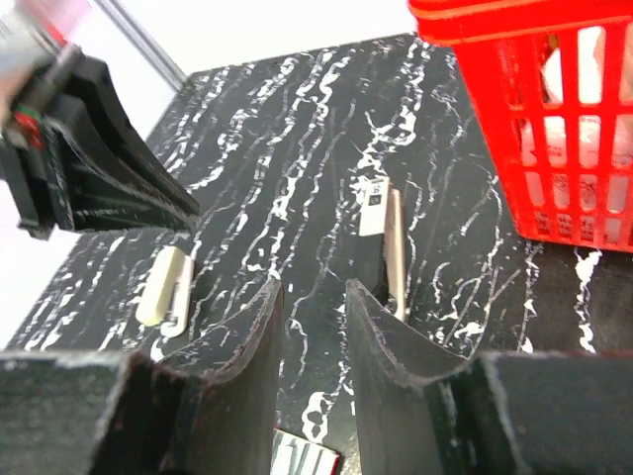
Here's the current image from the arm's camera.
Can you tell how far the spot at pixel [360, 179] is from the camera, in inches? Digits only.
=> 17.7
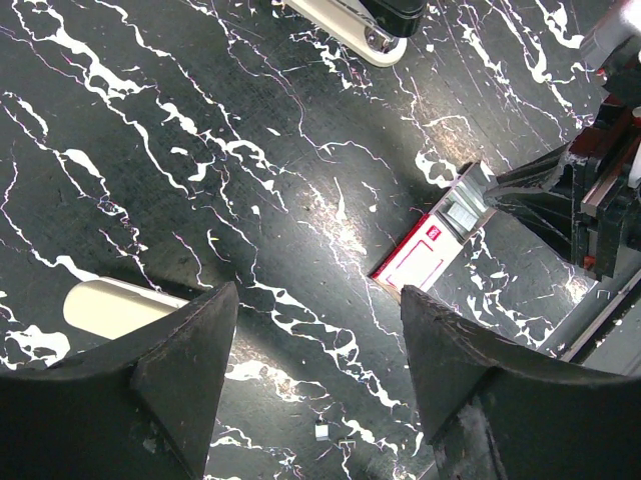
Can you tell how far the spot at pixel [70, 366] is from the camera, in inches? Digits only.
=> 2.8
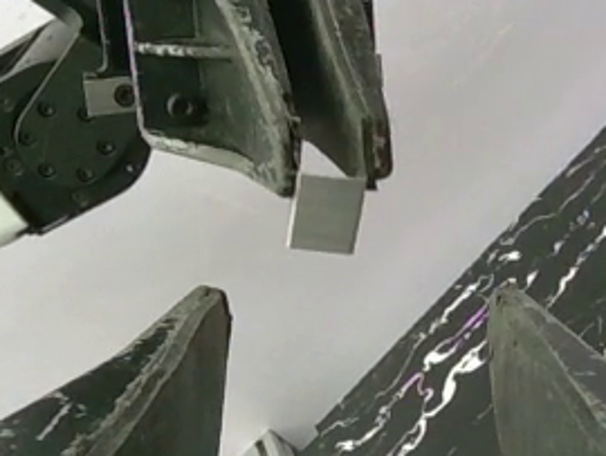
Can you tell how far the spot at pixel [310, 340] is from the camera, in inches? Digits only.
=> 32.6
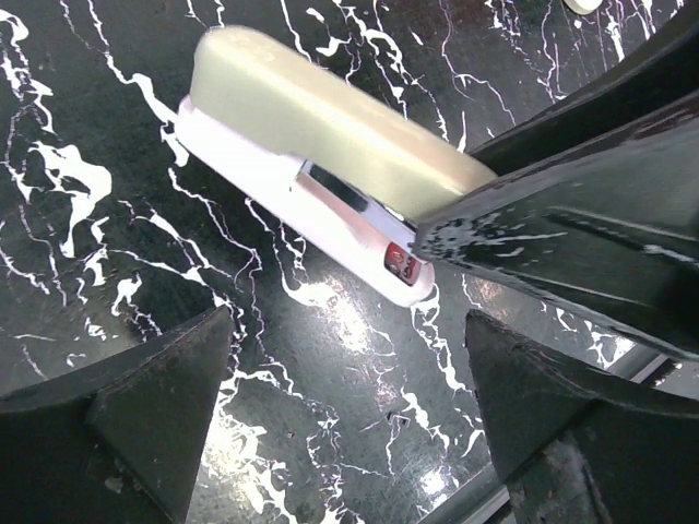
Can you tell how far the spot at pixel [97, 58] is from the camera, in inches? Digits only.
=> 8.6
